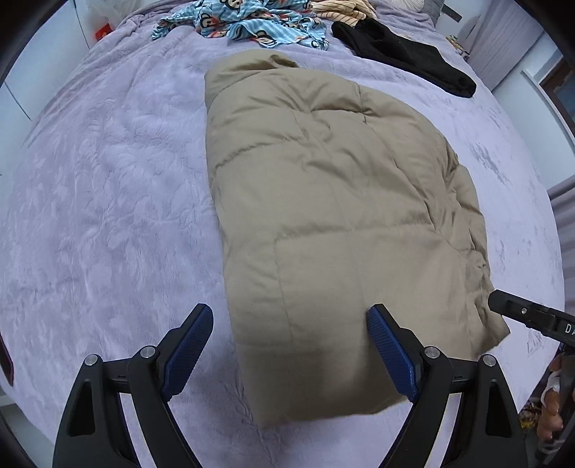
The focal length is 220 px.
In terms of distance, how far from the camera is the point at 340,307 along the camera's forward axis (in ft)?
0.38

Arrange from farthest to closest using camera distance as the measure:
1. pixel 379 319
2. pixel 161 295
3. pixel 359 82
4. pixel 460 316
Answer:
1. pixel 359 82
2. pixel 161 295
3. pixel 460 316
4. pixel 379 319

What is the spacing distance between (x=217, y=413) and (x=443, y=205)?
0.916 ft

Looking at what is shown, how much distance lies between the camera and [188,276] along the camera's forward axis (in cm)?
20.0

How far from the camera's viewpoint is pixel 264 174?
136 mm

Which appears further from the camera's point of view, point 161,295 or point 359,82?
point 359,82

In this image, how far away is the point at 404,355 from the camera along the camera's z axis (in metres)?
0.07

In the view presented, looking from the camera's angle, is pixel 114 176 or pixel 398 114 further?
pixel 114 176

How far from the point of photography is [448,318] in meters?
0.12

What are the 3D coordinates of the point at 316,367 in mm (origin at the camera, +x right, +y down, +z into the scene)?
(15, 66, 107)

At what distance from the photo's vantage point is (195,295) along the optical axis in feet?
0.64

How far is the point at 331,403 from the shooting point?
0.339 ft

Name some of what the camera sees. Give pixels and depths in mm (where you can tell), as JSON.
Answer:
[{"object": "lavender bedspread", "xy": [107, 187], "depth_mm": 209}, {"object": "beige padded jacket", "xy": [334, 201], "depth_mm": 132}, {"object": "black garment", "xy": [406, 54]}, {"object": "blue monkey-print garment", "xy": [251, 25]}]

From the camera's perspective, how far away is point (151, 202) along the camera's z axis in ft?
0.70

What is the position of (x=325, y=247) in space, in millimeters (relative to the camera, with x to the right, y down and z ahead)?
(21, 1, 124)

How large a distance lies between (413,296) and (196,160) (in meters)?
0.26

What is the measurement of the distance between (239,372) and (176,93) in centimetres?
40.7

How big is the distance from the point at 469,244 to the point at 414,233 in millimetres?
84
